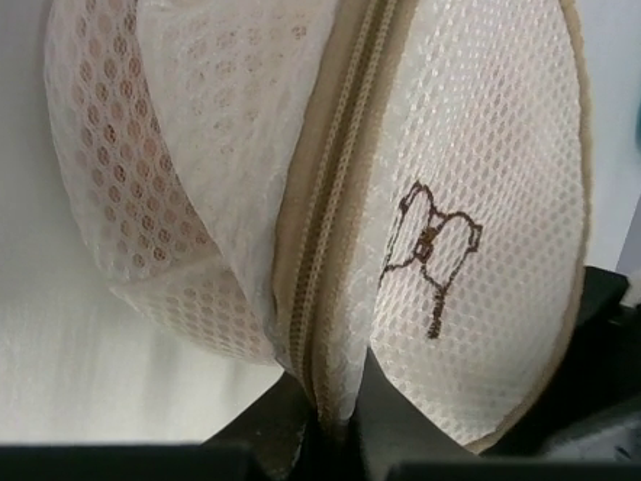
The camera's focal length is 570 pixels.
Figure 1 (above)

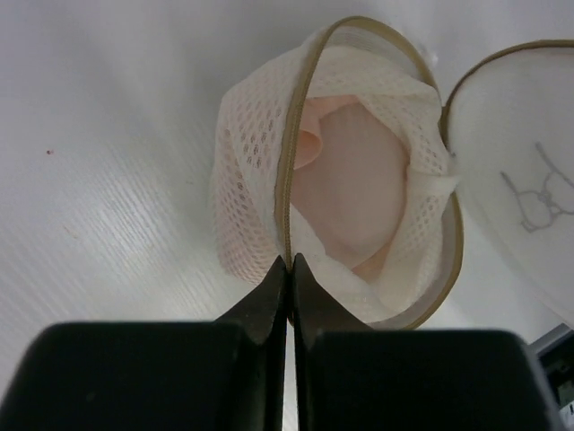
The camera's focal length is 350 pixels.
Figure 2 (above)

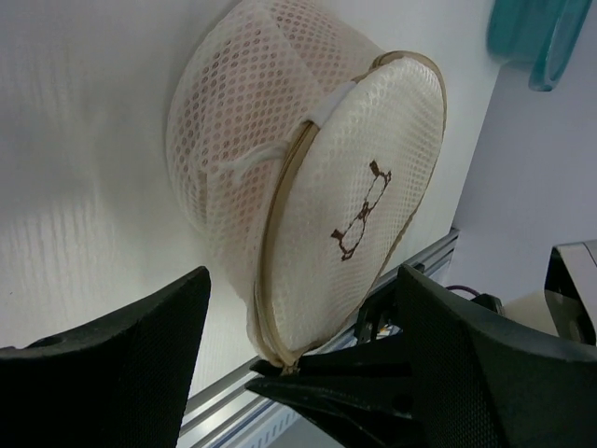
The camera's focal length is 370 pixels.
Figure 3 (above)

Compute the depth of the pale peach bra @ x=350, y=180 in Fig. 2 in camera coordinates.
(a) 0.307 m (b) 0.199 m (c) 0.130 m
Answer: b
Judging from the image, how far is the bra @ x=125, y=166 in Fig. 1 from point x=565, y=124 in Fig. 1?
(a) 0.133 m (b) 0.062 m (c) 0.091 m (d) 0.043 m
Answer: a
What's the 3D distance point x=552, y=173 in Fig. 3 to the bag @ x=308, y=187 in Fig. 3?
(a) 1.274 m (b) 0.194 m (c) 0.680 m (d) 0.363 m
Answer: c
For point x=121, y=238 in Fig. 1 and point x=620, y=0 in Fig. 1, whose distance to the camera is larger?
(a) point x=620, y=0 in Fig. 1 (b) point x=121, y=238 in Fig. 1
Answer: a
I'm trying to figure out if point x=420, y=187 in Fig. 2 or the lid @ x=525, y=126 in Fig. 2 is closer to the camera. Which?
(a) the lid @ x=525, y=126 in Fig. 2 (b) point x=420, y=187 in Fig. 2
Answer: a
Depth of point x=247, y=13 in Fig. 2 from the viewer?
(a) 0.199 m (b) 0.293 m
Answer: a
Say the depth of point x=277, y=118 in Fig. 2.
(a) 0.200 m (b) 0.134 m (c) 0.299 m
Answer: b
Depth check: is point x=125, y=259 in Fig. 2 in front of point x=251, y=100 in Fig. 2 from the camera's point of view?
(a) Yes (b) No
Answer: b
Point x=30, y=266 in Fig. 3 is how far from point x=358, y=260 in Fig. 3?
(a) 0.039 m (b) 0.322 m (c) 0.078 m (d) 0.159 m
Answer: d
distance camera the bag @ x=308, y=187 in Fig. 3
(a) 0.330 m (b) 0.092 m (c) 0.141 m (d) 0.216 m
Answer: c
